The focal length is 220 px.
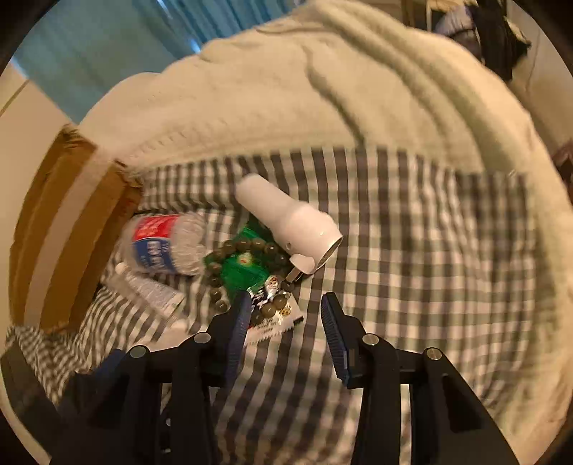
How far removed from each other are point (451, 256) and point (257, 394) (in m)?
0.219

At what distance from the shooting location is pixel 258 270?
0.189 meters

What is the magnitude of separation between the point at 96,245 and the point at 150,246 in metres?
0.138

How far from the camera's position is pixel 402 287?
0.562 ft

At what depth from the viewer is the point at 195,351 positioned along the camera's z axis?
0.066 m

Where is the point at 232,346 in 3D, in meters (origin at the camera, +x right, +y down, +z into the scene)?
(-0.020, 0.041, 0.077)

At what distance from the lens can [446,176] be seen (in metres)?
0.176

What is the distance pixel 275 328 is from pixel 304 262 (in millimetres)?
66

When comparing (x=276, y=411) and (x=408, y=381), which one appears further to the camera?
(x=276, y=411)

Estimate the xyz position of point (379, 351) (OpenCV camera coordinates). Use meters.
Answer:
(0.034, 0.039, 0.067)

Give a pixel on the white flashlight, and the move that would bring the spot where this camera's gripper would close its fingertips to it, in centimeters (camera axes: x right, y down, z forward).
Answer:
(290,223), offset (0.3, -5.2, 4.6)

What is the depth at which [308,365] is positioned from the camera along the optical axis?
0.552 feet

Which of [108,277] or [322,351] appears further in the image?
[108,277]

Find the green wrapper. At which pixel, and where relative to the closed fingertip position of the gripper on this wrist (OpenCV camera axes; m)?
(243, 269), offset (-0.037, -0.012, 0.059)

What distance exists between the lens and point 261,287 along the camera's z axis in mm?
187

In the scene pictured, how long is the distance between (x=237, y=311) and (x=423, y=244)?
0.551ft

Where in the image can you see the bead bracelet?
[249,246]

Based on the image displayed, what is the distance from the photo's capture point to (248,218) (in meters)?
0.221

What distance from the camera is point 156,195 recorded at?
240 millimetres
